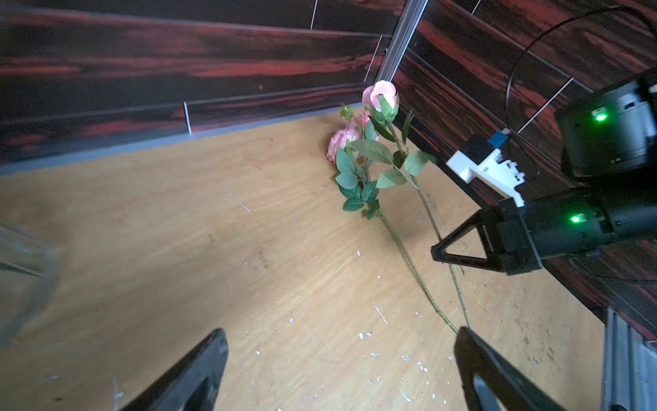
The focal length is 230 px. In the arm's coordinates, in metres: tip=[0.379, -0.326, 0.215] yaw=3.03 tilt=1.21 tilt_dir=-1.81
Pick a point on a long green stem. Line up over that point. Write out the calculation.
Long green stem: pixel (382, 214)
Going straight down, the gripper lands at: (276, 390)
Offset right in the image ≈ 0.149 m
Offset up in the image ≈ 0.245 m
Image right, in the arm's axes = (cos(yaw), sin(yaw)) = (cos(3.03), sin(3.03)) = (-0.994, 0.111)
Image up, in the arm's axes = (-sin(yaw), cos(yaw)) = (-0.111, -0.994)
Move = offset right × image right + offset up × image up = 0.149 × (-0.994, 0.111) + 0.245 × (-0.111, -0.994) = (-0.175, -0.227) m
Goal = tip + move = (0.379, -0.326) + (-0.175, -0.227) = (0.204, -0.553) m
Distance to move = √((-0.175)² + (-0.227)²) = 0.287 m
Lined up already (within 0.02 m)? 0.287 ≥ 0.02, so no
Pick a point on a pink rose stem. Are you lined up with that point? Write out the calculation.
Pink rose stem: pixel (388, 122)
Going straight down, the gripper lands at: (276, 390)
Offset right in the image ≈ 0.115 m
Offset up in the image ≈ 0.332 m
Image right, in the arm's axes = (cos(yaw), sin(yaw)) = (cos(3.03), sin(3.03)) = (-0.994, 0.111)
Image up, in the arm's axes = (-sin(yaw), cos(yaw)) = (-0.111, -0.994)
Move = offset right × image right + offset up × image up = 0.115 × (-0.994, 0.111) + 0.332 × (-0.111, -0.994) = (-0.151, -0.317) m
Goal = tip + move = (0.379, -0.326) + (-0.151, -0.317) = (0.228, -0.643) m
Distance to move = √((-0.151)² + (-0.317)²) = 0.351 m
Lined up (within 0.02 m)? 0.351 ≥ 0.02, so no
